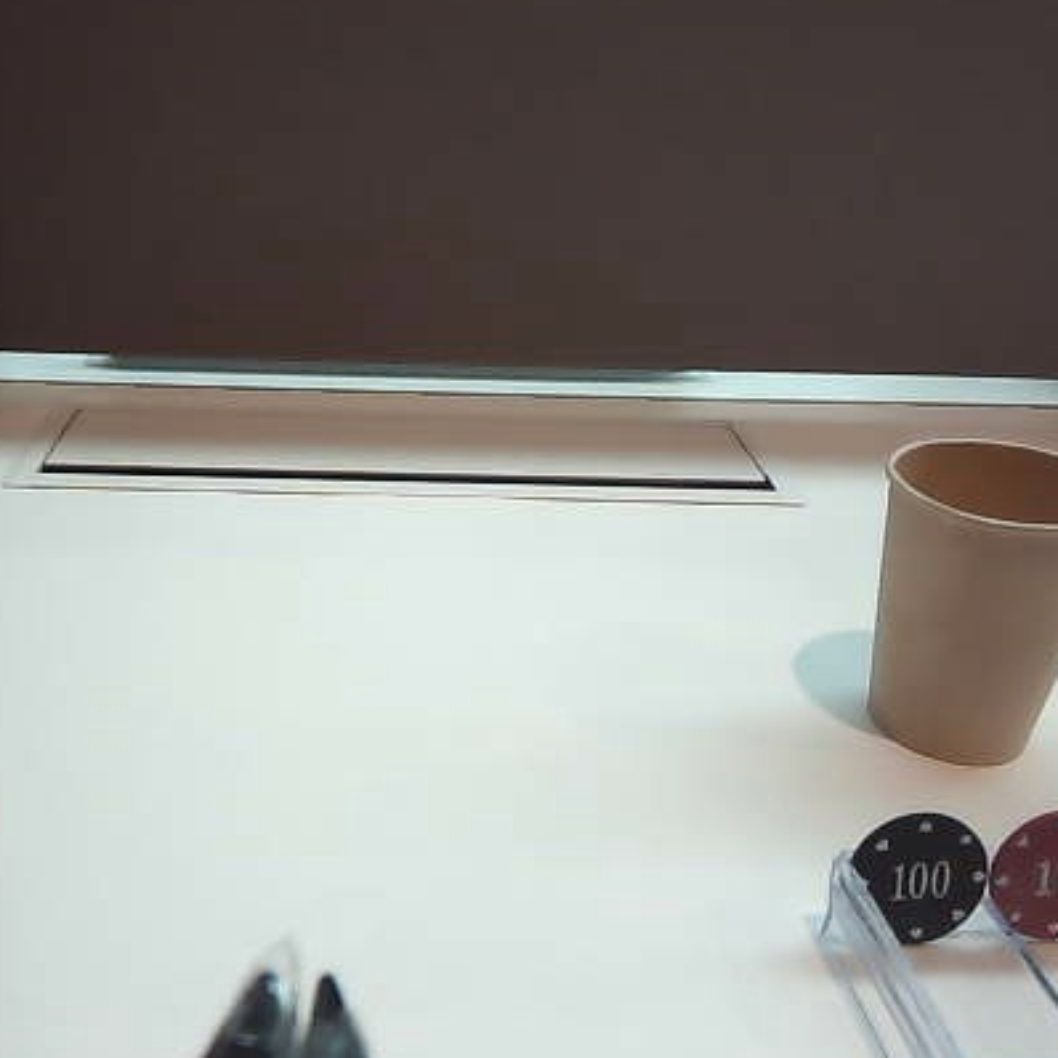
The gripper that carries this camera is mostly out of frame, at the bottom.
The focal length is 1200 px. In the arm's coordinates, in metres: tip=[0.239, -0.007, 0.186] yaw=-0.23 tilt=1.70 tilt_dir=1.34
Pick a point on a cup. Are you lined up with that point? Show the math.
Cup: pixel (1003, 543)
Spot straight below the gripper: below the image
Gap right in the image: about 0.185 m
Gap up in the image: about 0.264 m
Image right, in the arm's axes = (cos(yaw), sin(yaw)) = (cos(-0.23), sin(-0.23)) = (0.974, -0.228)
Image up, in the arm's axes = (-sin(yaw), cos(yaw)) = (0.228, 0.974)
Move = gap right * image right + gap up * image up = 0.185 * (0.974, -0.228) + 0.264 * (0.228, 0.974) = (0.240, 0.215) m
Goal = tip + move = (0.239, -0.007) + (0.240, 0.215) = (0.479, 0.208) m
Distance to move = sqrt(0.240^2 + 0.215^2) = 0.322 m
Lined up (within 0.02 m)? 0.322 >= 0.02, so no
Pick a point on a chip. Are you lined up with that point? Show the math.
Chip: pixel (921, 862)
Spot straight below the gripper: below the image
Gap right in the image: about 0.142 m
Gap up in the image: about 0.193 m
Image right, in the arm's axes = (cos(yaw), sin(yaw)) = (cos(-0.23), sin(-0.23)) = (0.974, -0.228)
Image up, in the arm's axes = (-sin(yaw), cos(yaw)) = (0.228, 0.974)
Move = gap right * image right + gap up * image up = 0.142 * (0.974, -0.228) + 0.193 * (0.228, 0.974) = (0.182, 0.156) m
Goal = tip + move = (0.239, -0.007) + (0.182, 0.156) = (0.421, 0.149) m
Distance to move = sqrt(0.182^2 + 0.156^2) = 0.240 m
Lined up (within 0.02 m)? 0.240 >= 0.02, so no
